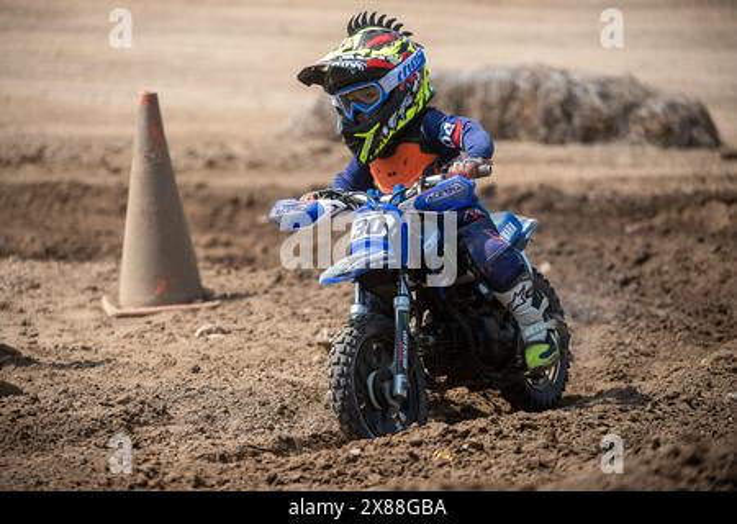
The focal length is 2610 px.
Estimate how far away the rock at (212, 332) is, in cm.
1932.8
